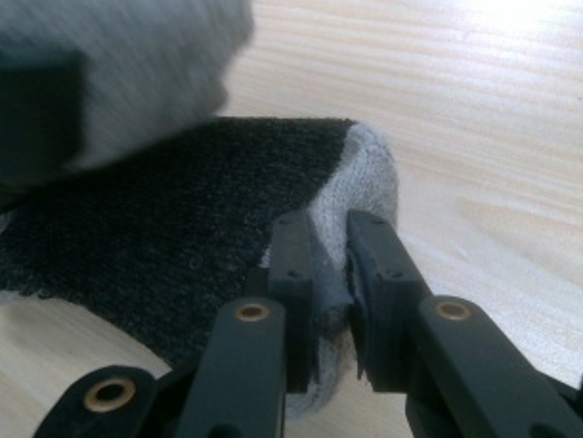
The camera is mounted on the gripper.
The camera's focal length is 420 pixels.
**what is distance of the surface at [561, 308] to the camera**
143mm.

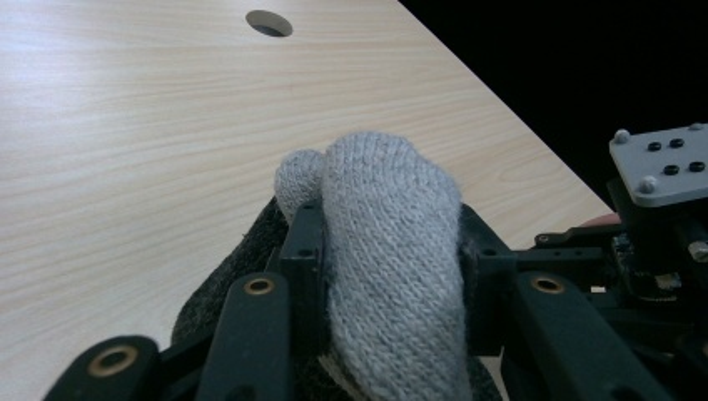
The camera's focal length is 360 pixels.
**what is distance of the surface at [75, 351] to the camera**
162mm.

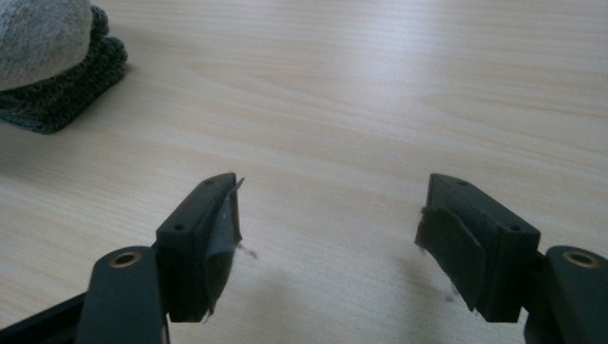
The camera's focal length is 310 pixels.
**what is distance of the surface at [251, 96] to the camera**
179mm.

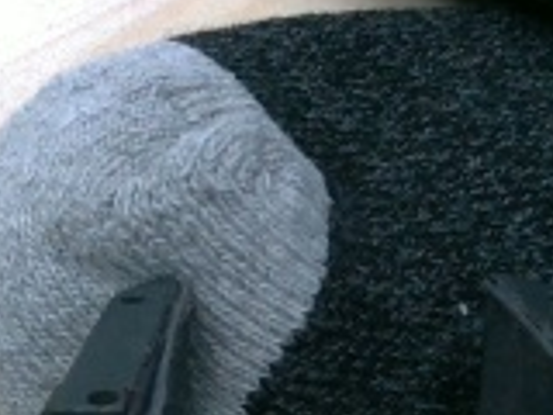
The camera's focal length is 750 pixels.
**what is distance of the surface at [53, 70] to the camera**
146mm.

